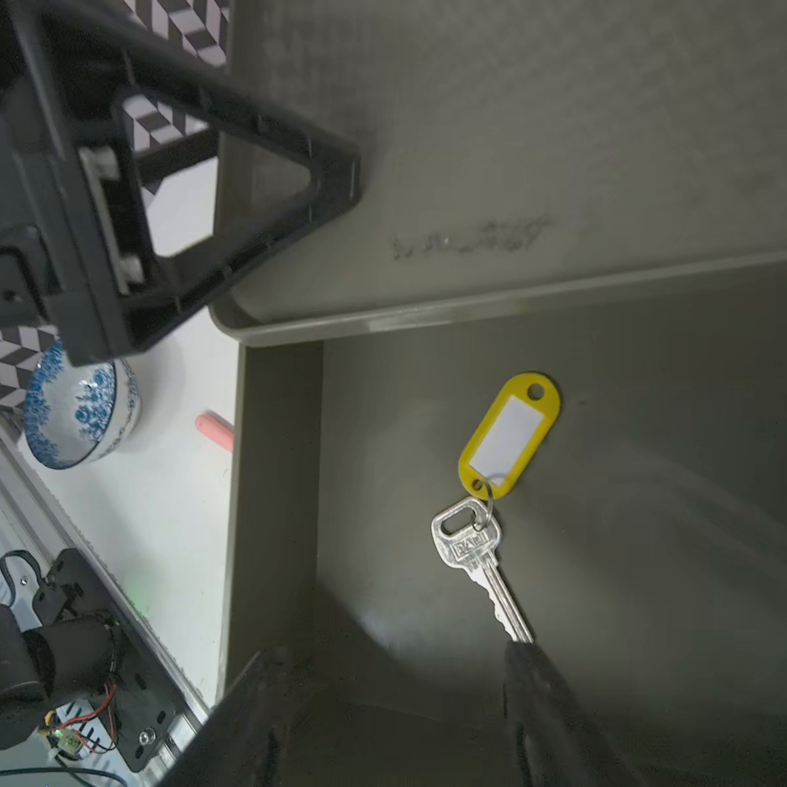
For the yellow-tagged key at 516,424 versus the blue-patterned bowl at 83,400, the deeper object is the blue-patterned bowl.
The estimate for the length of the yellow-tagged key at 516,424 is 2.3 inches.
